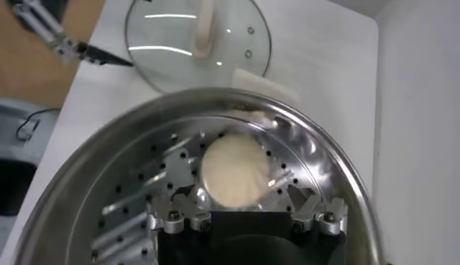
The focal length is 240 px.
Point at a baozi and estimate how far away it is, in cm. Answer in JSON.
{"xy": [233, 172], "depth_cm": 23.6}
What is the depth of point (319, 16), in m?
0.54
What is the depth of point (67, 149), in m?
0.37
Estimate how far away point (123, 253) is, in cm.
23.1
